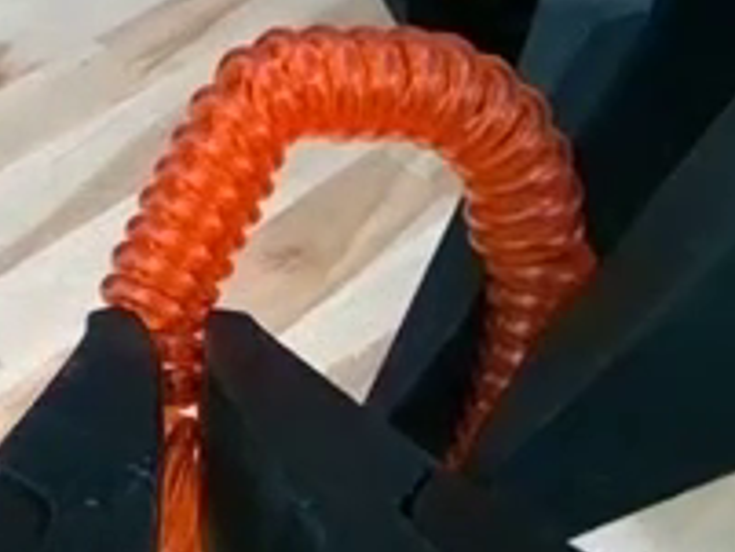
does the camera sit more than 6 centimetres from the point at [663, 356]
yep
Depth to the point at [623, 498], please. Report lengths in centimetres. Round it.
~12 centimetres
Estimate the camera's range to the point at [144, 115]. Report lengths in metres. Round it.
~0.49 metres
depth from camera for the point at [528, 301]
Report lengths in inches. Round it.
~5 inches
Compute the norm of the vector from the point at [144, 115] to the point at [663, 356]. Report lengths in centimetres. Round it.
~40 centimetres
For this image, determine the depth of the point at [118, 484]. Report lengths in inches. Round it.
~3 inches
